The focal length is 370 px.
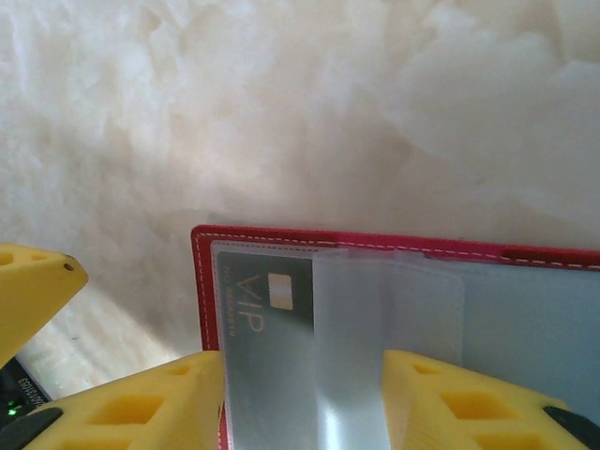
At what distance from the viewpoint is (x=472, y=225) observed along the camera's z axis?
86 millimetres

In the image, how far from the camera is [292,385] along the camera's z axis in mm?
120

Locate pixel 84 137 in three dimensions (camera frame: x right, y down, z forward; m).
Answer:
(-0.106, -0.045, 0.180)

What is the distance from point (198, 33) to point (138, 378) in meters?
0.110

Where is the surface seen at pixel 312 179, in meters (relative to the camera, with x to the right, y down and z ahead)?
(0.004, -0.015, 0.109)

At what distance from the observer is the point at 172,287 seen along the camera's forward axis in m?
0.159

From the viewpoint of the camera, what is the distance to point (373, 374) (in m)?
0.100

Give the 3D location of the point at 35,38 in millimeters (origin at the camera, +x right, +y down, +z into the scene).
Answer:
(-140, -100, 193)

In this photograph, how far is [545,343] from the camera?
3.10 inches

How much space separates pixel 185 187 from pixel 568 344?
0.128 meters

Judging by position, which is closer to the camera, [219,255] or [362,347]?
[362,347]

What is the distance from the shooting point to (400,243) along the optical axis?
0.095m

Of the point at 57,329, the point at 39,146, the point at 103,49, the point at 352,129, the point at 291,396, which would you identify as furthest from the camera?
the point at 57,329

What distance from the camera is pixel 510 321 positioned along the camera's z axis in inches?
3.22

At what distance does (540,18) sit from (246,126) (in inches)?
3.20

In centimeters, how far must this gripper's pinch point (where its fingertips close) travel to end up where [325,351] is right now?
1.7

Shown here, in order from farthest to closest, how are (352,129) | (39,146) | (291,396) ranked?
(39,146) > (291,396) > (352,129)

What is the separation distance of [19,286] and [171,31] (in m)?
0.117

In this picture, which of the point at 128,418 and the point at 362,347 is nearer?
the point at 128,418

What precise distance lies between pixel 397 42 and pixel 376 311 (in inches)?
2.66

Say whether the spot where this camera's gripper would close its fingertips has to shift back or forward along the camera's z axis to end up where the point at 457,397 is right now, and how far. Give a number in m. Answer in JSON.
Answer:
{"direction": "back", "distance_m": 0.023}

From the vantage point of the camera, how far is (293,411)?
122 millimetres

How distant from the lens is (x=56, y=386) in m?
0.264

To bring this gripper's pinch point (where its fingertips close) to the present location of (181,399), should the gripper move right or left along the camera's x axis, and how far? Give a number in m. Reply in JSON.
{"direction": "left", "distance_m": 0.022}

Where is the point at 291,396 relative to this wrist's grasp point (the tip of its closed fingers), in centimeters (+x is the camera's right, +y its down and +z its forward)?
(-0.4, 2.0, 2.8)

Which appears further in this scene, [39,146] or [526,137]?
[39,146]

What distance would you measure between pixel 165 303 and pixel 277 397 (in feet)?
0.230
